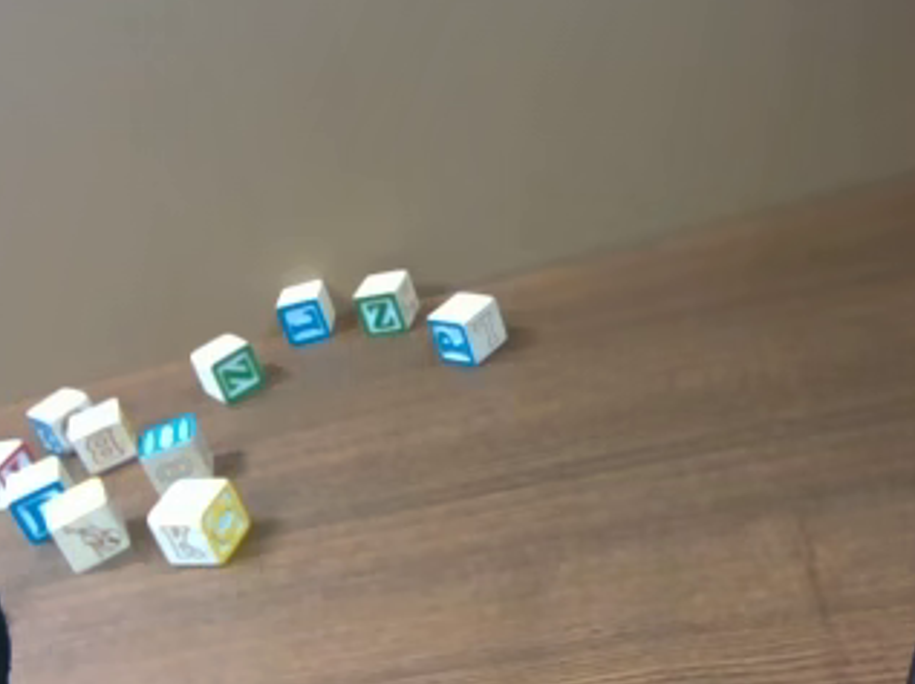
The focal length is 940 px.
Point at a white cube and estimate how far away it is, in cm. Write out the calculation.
Position in the image: (85, 523)
Opposite edges: (68, 493), (104, 558)
Size in the image = sqrt((104 - 68)^2 + (558 - 493)^2) = 74 px
Real size: about 3.8 cm
Distance = focal length * real size / size in the image = 940 * 3.8 / 74 = 48.3 cm
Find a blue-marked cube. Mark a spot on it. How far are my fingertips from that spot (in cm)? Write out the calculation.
Where the fingertips would meet: pixel (456, 650), depth: about 9.5 cm
Blue-marked cube: pixel (36, 483), depth: about 50.2 cm
Ahead = object depth - fingertip depth = 50.2 - 9.5 = 40.7 cm
Right of the fingertips: about -22.7 cm
Down from the fingertips: about 6.1 cm
Straight-line distance = sqrt(ahead^2 + right^2 + down^2) = sqrt(40.7^2 + (-22.7)^2 + 6.1^2) = 47.0 cm
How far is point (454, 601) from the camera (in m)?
0.37
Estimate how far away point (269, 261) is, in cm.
64.4
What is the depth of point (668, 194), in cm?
61.2
